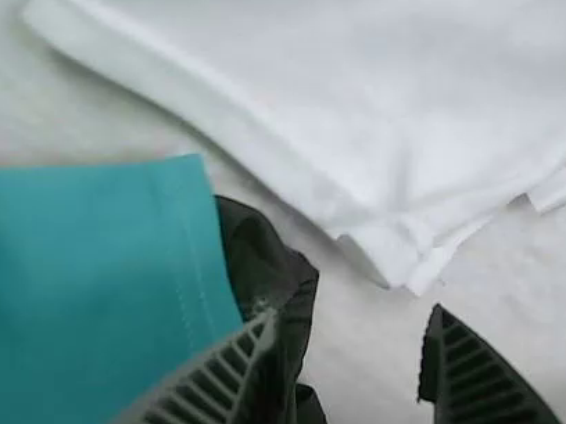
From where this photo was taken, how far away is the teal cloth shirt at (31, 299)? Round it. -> 17 cm
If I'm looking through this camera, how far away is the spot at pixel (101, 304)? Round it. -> 17 cm
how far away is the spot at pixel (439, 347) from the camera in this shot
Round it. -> 12 cm
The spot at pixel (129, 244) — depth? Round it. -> 17 cm
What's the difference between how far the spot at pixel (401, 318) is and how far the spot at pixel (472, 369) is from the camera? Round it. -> 11 cm
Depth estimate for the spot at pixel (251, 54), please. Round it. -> 19 cm
